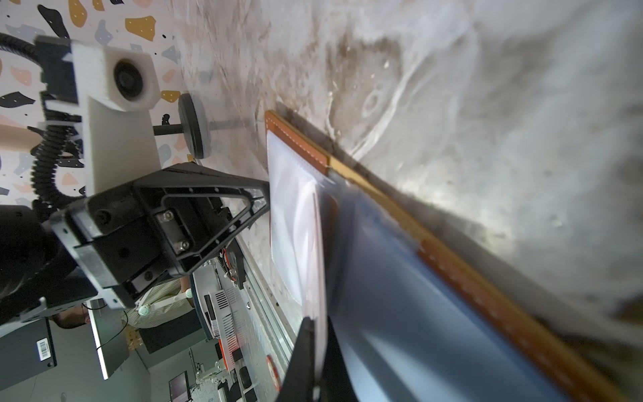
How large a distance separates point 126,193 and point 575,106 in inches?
7.11

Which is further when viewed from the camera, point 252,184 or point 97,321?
point 97,321

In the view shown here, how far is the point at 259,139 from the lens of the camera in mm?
159

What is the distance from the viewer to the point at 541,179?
41 millimetres

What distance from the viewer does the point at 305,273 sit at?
0.363 feet

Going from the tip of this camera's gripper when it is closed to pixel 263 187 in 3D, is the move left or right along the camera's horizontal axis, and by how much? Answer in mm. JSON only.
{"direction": "left", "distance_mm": 32}

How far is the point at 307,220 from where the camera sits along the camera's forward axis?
10.0 cm

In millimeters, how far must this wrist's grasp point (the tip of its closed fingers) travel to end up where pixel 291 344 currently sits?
134

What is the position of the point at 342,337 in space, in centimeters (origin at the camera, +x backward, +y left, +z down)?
(-9.8, -1.1, 5.6)

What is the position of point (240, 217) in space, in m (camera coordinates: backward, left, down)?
(-0.146, 0.049, 0.011)

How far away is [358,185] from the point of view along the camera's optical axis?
0.077 meters

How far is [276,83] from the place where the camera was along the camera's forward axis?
4.73 inches

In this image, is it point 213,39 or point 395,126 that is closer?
point 395,126

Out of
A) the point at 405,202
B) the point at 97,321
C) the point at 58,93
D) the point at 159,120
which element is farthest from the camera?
the point at 97,321

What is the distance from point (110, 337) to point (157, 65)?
0.833 meters

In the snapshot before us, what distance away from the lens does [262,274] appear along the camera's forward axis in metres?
0.241

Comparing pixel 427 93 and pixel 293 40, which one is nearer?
pixel 427 93

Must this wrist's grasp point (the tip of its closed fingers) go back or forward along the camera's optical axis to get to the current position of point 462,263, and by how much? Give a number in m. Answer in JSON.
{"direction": "back", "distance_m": 0.040}

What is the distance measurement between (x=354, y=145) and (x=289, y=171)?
0.040 meters

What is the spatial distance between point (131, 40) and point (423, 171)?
64.1cm

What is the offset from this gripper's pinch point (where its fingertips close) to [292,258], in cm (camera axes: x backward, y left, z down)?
(-3.1, 1.2, -1.9)

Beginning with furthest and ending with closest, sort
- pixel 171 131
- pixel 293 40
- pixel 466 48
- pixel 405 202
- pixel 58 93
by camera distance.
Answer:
pixel 171 131 → pixel 58 93 → pixel 293 40 → pixel 405 202 → pixel 466 48

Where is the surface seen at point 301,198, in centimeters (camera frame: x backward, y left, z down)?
(-10.2, 0.7, 0.0)

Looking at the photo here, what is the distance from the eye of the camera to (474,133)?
0.160ft

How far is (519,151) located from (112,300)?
7.63 inches

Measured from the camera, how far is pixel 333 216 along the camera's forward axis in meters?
0.089

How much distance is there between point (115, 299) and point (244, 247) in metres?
0.158
